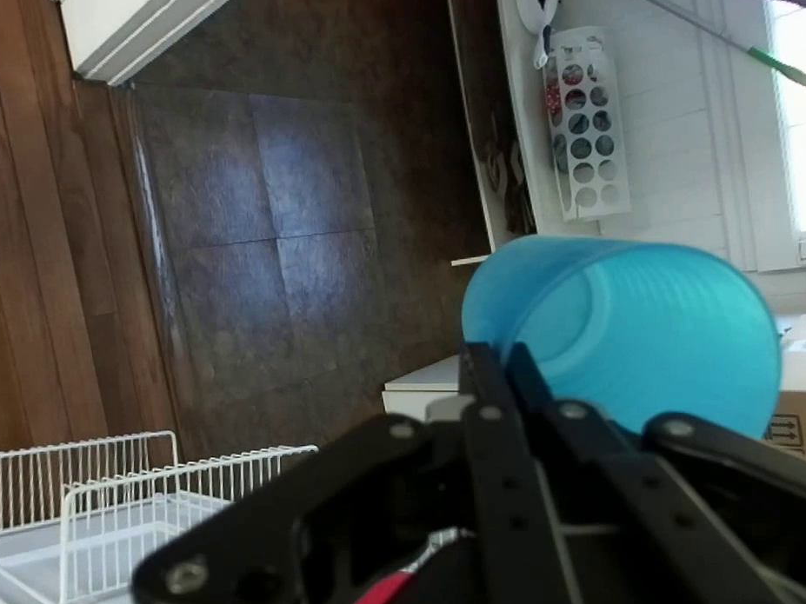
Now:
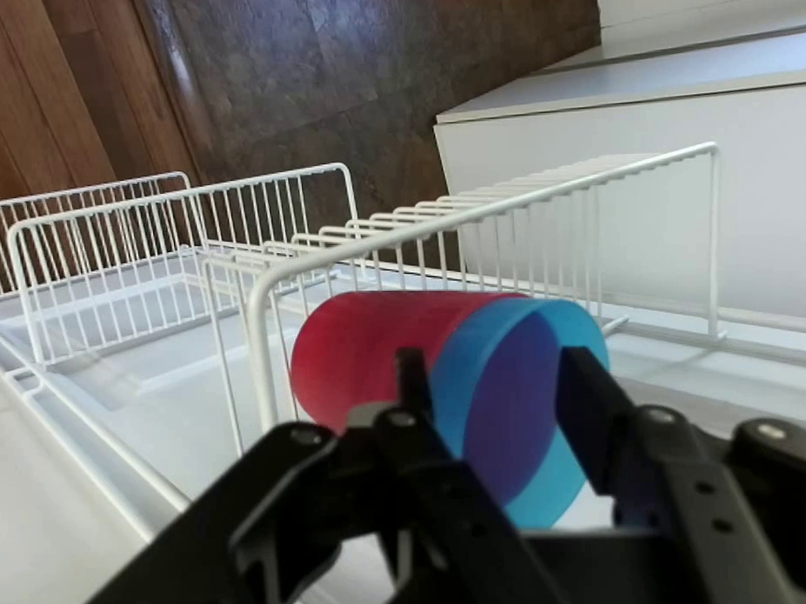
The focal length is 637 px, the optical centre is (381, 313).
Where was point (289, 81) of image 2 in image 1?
[264, 353]
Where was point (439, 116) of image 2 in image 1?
[387, 384]
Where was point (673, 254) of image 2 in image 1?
hidden
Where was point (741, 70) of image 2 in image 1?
hidden
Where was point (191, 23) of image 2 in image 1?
[192, 309]
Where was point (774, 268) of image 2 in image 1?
hidden
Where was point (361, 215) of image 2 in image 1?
hidden
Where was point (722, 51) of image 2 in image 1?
hidden
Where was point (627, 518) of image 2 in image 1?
on the gripper
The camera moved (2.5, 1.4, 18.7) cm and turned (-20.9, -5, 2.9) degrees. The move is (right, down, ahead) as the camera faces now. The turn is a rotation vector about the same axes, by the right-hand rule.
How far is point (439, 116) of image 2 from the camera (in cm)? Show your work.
In image 1: (387, 384)
Lens distortion: small
Corrected for the turn = (387, 384) rotated by (20.9, 5, -2.9) degrees = (442, 146)
Shift in y = 146 − 116 = 30 px
Pixels from centre = 146 − 313 = -167 px
Depth = (focal length × move down − pixels from centre × move ahead) ÷ shift = (637 × 1.4 − (-167) × 18.7) ÷ 30 = (891.8 − (-3122.9)) ÷ 30 = 4014.7 ÷ 30 = 133.8 cm
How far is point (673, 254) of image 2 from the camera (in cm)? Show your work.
In image 1: hidden, so can't triangulate
Depth ≈ 103.0 cm
